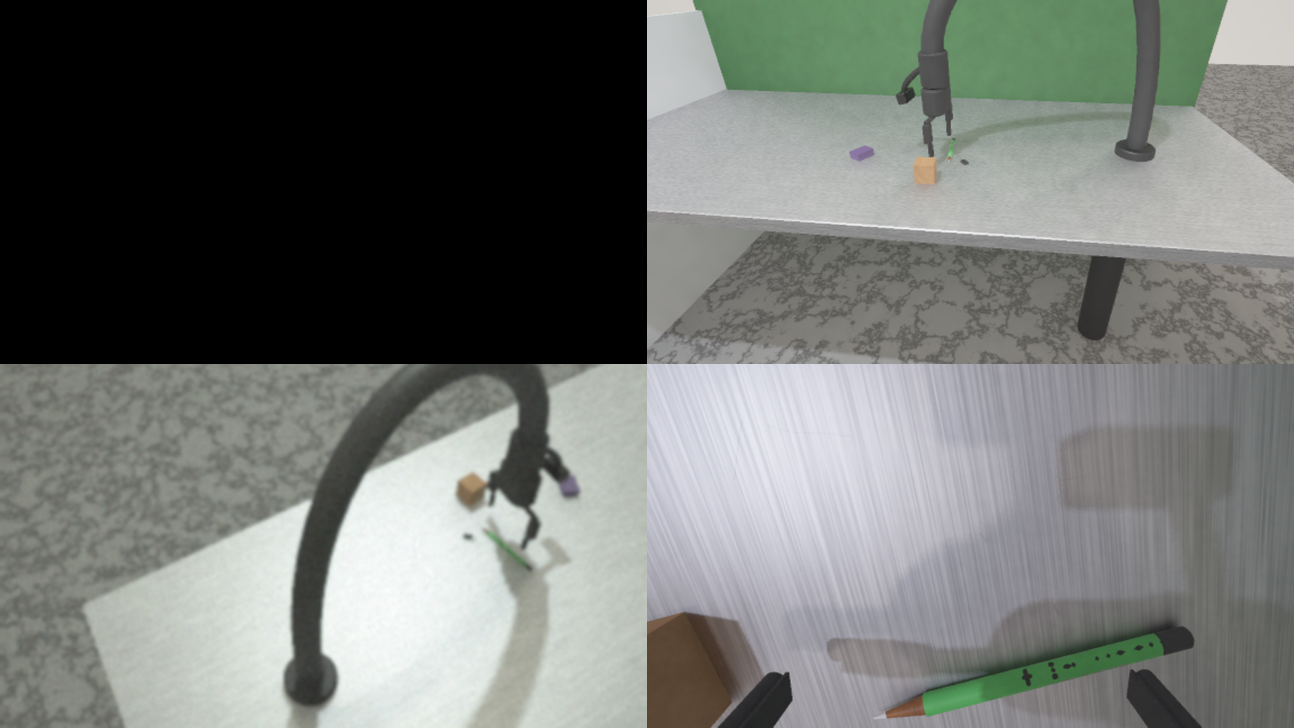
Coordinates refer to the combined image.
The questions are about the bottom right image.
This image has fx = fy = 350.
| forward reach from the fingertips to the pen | 2.1 cm |
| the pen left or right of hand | right |
